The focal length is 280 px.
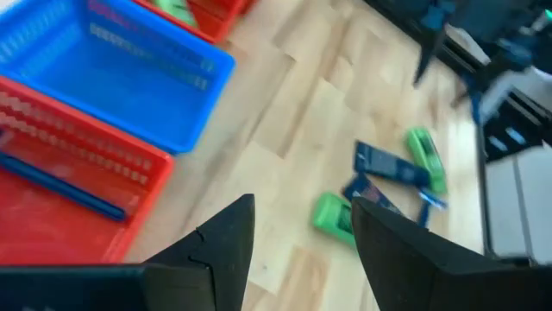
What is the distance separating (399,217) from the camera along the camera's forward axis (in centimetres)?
8.4

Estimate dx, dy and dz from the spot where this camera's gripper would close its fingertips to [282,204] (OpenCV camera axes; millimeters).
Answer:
(-6, 29, 184)

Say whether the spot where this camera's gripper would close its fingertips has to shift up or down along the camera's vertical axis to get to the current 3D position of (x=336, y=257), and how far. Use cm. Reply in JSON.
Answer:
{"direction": "down", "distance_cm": 8.5}

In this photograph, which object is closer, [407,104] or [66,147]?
[66,147]

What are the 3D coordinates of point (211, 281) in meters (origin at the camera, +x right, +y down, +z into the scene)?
(-0.014, 0.026, 0.059)

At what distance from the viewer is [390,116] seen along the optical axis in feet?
1.414

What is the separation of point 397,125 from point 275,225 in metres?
0.264

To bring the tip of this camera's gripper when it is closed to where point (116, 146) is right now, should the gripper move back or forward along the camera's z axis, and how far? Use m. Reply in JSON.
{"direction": "forward", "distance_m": 0.099}

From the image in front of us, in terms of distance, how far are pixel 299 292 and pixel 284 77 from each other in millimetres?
257

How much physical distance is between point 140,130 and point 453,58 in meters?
0.636

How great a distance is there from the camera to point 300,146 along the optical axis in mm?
334

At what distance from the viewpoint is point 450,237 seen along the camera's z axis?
0.375 meters

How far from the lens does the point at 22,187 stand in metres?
0.211

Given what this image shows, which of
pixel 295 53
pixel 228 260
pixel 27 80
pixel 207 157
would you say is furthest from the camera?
pixel 295 53

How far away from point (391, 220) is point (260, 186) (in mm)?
217

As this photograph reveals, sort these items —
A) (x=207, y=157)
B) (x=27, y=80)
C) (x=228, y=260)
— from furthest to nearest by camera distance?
(x=207, y=157) > (x=27, y=80) > (x=228, y=260)

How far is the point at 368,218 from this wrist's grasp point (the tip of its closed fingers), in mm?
28

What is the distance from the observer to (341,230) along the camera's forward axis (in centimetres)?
28.3

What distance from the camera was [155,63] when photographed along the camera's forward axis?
0.934 ft

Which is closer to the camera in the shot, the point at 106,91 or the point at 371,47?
the point at 106,91

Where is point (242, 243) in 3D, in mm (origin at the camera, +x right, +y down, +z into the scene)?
(-11, 26, 84)

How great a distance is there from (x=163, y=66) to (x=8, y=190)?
0.165 metres

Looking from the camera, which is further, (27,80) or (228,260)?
(27,80)

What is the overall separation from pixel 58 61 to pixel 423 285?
1.080 ft

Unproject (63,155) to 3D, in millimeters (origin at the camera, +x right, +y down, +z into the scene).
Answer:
(-177, -2, 228)

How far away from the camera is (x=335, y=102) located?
39.0cm

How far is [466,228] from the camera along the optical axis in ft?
1.298
